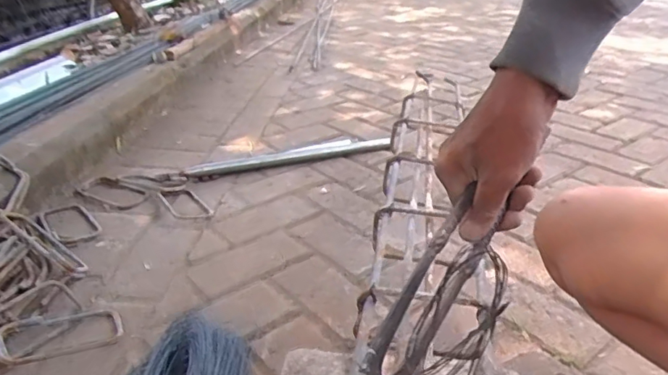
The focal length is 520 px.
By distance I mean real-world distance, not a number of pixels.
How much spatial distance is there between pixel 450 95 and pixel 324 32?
1.081 meters

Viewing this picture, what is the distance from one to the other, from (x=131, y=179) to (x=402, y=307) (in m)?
0.796

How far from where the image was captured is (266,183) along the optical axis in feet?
3.563

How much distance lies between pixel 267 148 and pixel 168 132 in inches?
9.74

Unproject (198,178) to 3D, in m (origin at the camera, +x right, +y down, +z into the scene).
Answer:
(-0.277, -0.018, 1.053)

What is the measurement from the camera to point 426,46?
2258mm

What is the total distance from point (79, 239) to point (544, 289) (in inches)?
29.15

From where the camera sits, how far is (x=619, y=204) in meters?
0.512

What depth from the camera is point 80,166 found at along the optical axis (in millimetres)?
1037

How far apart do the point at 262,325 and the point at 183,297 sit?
135 mm

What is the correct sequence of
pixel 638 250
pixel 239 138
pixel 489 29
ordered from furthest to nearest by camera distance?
pixel 489 29 → pixel 239 138 → pixel 638 250

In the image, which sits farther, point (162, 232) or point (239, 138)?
point (239, 138)

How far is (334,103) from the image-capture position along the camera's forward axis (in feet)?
5.048

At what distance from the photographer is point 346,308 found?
2.433 ft

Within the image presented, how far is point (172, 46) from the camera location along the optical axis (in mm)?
1519

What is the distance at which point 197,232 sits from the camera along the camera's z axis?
2.971ft

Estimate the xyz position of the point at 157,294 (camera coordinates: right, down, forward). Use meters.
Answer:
(-0.261, 0.158, 0.763)

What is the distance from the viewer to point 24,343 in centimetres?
65.8

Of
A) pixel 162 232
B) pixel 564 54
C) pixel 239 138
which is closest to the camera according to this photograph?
pixel 564 54

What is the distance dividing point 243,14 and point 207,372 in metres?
1.831

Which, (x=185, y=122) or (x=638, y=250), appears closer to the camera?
(x=638, y=250)

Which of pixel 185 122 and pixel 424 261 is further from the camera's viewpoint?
pixel 185 122

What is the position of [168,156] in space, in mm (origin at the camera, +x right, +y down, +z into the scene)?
(-371, -71, 1159)
